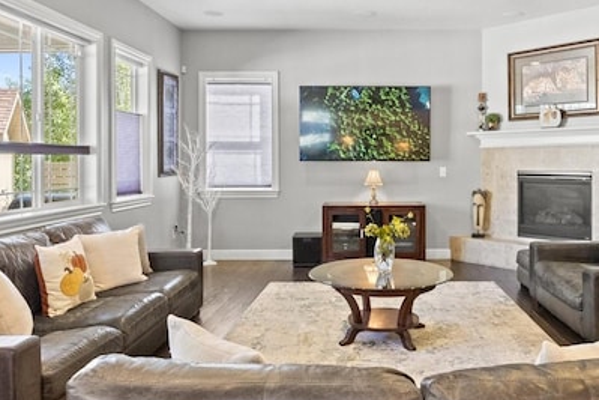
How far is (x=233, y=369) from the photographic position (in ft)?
4.28

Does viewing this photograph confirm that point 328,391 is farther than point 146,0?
No

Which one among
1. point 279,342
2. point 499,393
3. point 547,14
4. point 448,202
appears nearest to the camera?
point 499,393

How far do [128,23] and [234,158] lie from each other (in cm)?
212

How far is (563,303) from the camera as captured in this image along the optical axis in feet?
12.1

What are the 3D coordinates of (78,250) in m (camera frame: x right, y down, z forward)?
(-1.42, 0.32, 3.64)

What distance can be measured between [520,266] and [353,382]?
4186 millimetres

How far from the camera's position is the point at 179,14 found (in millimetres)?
5956

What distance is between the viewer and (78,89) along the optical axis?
15.5 ft

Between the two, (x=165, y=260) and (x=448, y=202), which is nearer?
(x=165, y=260)

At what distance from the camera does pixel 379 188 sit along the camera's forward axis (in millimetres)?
6563

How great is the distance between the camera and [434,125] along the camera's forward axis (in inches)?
252

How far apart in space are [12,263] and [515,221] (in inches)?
200

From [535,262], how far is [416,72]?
3041 millimetres

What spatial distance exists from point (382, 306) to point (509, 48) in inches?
144

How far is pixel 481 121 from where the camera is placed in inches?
244

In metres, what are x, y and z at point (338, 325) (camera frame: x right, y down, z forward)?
(0.32, 0.97, 4.07)

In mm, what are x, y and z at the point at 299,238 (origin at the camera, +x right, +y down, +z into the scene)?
(25, 449, 6261)

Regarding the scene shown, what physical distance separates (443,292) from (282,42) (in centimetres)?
375

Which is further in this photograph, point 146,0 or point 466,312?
point 146,0

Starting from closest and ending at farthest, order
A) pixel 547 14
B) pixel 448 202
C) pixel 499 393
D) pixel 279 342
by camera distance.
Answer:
pixel 499 393 → pixel 279 342 → pixel 547 14 → pixel 448 202

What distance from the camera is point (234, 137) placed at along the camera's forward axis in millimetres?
6760

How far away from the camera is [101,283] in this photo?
3.81 meters
